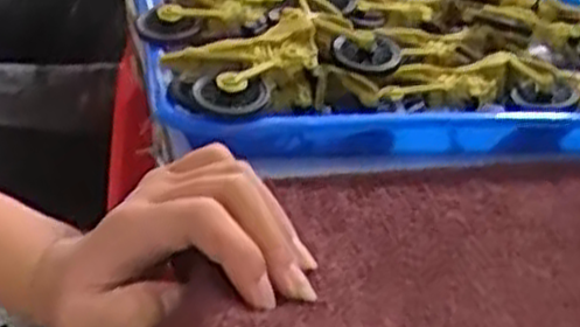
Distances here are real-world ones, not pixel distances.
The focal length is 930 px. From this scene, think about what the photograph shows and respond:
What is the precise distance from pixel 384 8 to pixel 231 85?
217mm

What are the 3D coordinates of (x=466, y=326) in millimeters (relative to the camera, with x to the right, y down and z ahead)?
(68, 63, 351)

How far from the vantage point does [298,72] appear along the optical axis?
1.552ft

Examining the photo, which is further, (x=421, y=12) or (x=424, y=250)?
(x=421, y=12)

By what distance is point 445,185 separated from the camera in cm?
45.3

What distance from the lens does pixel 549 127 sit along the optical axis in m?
0.480

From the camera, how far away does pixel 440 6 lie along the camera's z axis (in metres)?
0.640

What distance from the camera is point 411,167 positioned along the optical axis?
0.476 metres

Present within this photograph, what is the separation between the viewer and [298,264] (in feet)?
1.202

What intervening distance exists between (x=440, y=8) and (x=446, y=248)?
0.274 m

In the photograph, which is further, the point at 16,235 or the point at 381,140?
the point at 381,140

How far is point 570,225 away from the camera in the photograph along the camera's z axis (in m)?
0.418

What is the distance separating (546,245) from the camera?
1.316 ft

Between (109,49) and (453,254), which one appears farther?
(109,49)

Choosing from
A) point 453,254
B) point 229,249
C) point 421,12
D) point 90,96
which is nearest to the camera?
point 229,249

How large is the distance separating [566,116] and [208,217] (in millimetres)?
218

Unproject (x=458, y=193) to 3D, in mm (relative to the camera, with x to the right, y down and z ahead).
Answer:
(82, 14, 446)

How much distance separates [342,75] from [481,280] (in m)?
0.163

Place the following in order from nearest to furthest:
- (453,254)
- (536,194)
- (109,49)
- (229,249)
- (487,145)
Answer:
(229,249) < (453,254) < (536,194) < (487,145) < (109,49)

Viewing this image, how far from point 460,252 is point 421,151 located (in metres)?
0.093

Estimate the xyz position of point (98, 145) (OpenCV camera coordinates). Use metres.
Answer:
(-0.340, -0.031, 1.687)

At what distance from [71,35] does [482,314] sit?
5.766 feet

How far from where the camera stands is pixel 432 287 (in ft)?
1.228
